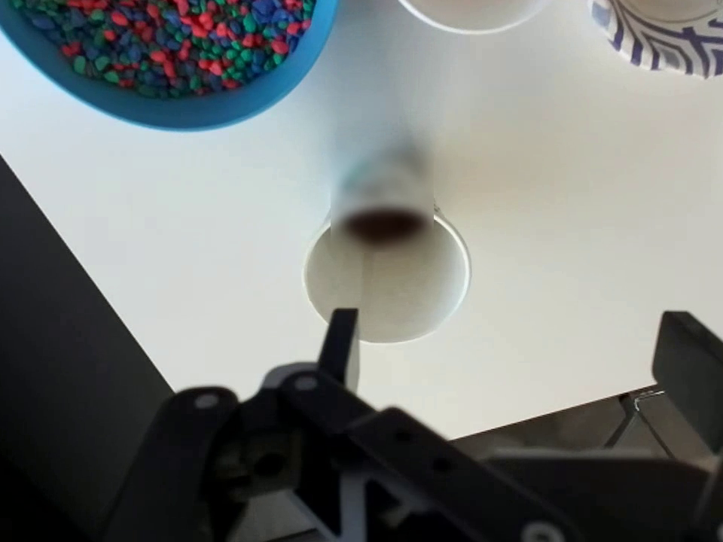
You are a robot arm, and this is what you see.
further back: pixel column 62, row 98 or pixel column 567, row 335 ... pixel column 567, row 335
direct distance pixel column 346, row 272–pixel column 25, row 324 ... 0.64 m
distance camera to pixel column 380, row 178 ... 0.34 m
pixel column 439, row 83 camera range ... 0.35 m
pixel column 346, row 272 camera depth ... 0.35 m
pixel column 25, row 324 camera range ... 0.80 m
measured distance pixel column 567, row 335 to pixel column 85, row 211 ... 0.38 m
